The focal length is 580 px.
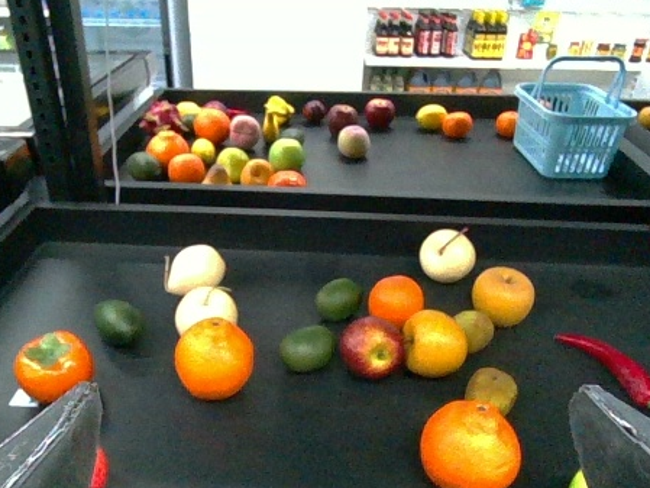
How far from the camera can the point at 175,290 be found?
2.937ft

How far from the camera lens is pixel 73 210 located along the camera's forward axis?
3.430 feet

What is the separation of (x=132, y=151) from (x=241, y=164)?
1.209 feet

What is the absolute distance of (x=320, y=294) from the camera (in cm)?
87.1

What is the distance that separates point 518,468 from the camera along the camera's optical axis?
58.9cm

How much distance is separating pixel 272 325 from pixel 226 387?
188mm

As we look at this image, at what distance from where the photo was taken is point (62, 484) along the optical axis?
8.1cm

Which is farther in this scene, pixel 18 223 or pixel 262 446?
pixel 18 223

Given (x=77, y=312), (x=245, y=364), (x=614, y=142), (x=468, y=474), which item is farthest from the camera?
(x=614, y=142)

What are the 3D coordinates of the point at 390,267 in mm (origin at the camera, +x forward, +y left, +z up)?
(1023, -113, -42)

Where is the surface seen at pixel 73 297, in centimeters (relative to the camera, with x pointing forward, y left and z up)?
(89.9, 40.6, -8.6)

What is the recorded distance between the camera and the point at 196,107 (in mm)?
1655

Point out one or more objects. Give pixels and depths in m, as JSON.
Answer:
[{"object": "lemon", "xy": [436, 343], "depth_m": 0.740}, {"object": "red chilli", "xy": [608, 364], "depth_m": 0.787}, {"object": "tray", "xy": [256, 487], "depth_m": 0.597}]

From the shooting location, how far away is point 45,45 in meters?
0.93

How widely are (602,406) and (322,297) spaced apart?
0.77 m

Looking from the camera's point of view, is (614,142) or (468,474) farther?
(614,142)

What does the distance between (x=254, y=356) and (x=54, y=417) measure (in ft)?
2.36

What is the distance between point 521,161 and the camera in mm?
1664
